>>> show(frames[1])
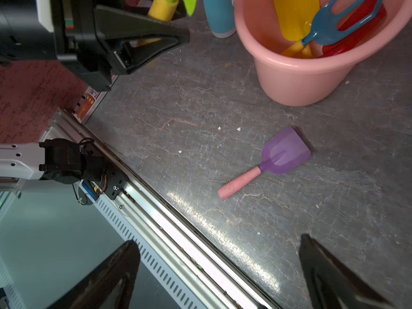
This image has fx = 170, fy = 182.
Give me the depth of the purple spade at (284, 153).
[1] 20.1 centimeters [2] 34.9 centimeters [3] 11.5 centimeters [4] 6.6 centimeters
2
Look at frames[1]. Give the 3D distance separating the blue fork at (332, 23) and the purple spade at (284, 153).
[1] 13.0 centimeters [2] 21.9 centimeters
2
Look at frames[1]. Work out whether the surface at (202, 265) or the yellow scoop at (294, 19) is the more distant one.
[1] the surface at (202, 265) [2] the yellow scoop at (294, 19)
1
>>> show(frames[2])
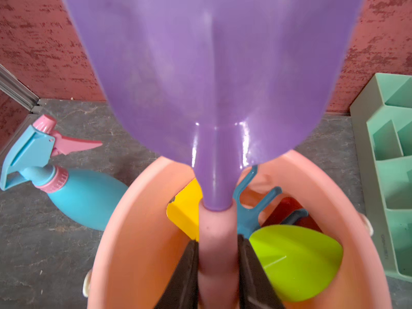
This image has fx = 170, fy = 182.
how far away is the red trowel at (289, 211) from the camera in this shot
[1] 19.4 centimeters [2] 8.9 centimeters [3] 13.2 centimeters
1
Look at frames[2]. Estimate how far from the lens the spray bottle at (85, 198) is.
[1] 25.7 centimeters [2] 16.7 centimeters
1
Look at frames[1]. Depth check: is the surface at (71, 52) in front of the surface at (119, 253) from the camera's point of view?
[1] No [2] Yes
1
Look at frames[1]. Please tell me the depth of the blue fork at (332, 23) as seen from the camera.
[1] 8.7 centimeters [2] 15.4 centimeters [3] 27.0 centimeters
3
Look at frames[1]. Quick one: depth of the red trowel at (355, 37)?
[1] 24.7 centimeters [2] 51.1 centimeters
1
